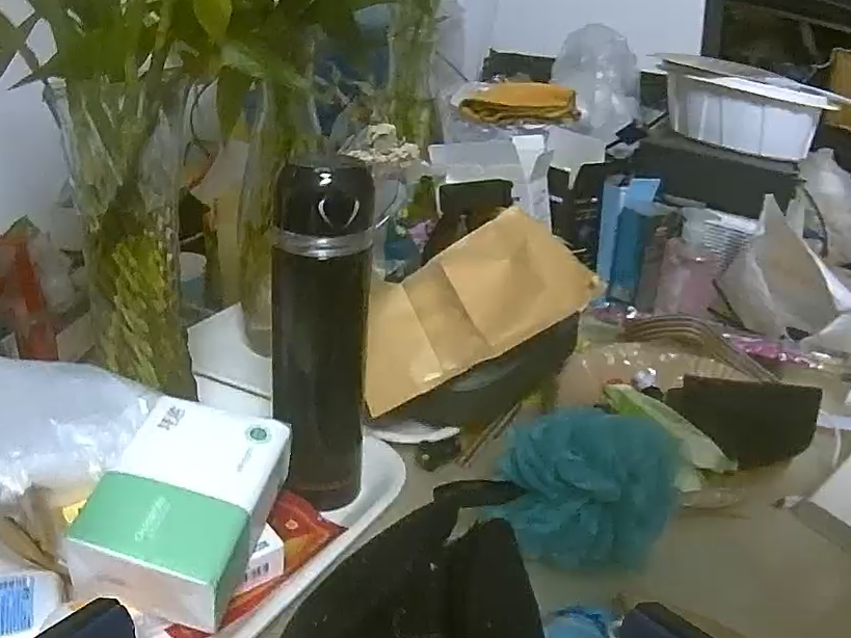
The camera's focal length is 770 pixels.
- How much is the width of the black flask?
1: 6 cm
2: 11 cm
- 1
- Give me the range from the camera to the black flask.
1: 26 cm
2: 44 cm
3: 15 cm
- 2
